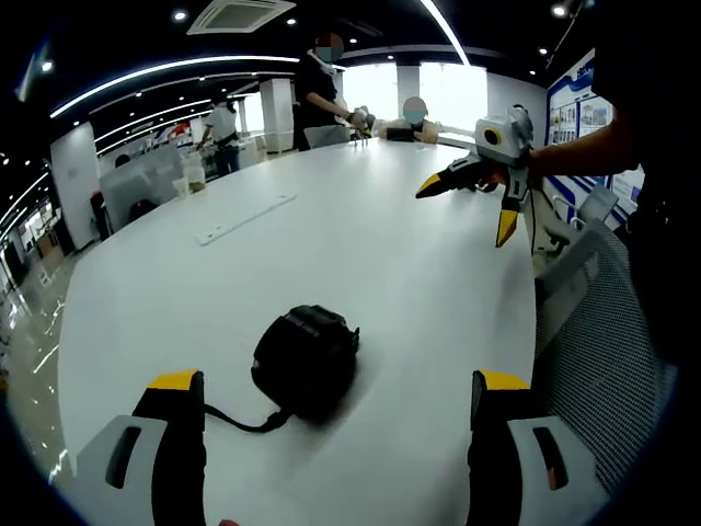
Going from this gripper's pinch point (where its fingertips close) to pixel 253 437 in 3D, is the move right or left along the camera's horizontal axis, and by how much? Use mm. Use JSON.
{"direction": "left", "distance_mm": 85}

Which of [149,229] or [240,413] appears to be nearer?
[240,413]

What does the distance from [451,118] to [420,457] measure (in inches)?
230.60

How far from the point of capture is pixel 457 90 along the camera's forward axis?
3651 millimetres

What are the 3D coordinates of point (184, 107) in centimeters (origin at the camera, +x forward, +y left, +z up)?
(381.7, 421.4, 414.3)

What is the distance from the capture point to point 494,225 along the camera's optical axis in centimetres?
45.0

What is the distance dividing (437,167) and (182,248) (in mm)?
985

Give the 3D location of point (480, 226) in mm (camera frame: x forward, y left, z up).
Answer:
(444, -296, 89)

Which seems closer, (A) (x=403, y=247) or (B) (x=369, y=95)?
(A) (x=403, y=247)

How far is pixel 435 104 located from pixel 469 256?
5665mm

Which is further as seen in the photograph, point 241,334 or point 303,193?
point 303,193

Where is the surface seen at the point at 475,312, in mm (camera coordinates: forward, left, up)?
(257, -165, -58)

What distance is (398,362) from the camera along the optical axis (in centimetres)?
21.6

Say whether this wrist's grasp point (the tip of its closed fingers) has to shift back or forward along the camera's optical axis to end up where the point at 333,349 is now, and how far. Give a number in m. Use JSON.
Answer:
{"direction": "forward", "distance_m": 0.042}

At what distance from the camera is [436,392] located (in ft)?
0.604

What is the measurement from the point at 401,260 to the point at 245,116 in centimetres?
680.2

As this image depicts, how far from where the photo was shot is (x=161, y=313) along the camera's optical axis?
0.264 metres

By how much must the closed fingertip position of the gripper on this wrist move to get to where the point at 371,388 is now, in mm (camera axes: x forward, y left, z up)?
(79, -20, -55)

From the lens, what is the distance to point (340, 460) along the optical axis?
0.456 ft

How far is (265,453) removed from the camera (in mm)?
140

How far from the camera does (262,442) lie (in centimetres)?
14.8

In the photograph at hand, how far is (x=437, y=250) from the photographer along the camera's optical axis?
37.0 centimetres

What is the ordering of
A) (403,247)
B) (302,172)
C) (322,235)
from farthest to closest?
(302,172), (322,235), (403,247)

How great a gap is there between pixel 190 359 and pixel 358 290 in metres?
0.232

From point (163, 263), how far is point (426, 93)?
5962 millimetres

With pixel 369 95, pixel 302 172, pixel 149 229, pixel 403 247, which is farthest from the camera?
pixel 369 95

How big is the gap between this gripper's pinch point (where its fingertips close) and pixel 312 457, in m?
0.106
